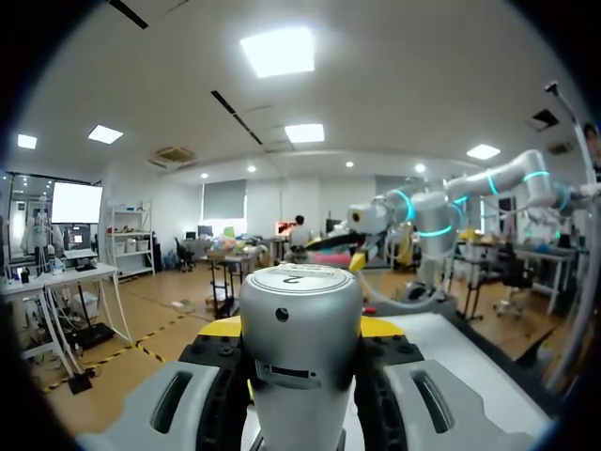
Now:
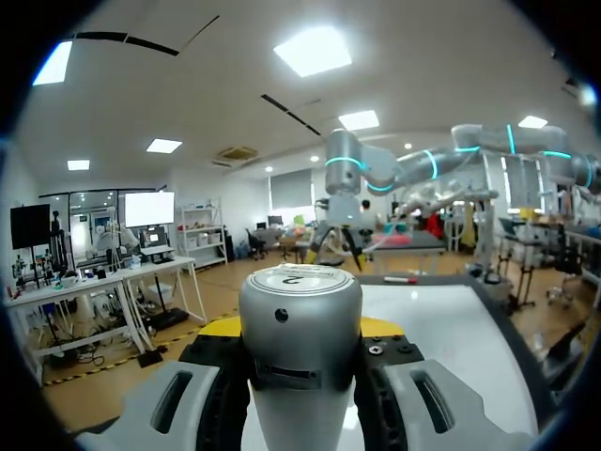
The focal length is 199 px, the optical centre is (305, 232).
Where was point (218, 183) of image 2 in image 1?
[151, 185]
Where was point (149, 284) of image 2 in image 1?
[74, 292]
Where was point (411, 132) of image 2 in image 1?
[354, 150]
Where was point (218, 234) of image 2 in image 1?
[146, 241]
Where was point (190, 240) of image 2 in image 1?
[118, 244]
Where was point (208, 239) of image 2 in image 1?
[137, 245]
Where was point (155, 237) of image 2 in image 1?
[79, 238]
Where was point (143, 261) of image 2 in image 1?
[65, 266]
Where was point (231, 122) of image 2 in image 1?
[175, 118]
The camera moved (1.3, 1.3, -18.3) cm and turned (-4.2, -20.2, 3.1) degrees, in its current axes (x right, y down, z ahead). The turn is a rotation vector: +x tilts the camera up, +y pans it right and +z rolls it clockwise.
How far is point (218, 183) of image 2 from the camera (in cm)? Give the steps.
Match in image 1: (151, 185)
Lens distortion: too large to triangulate
Estimated depth ~ 509.5 cm
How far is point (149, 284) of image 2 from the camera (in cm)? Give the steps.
Match in image 1: (74, 292)
Lens distortion: too large to triangulate
Estimated depth ~ 288.7 cm
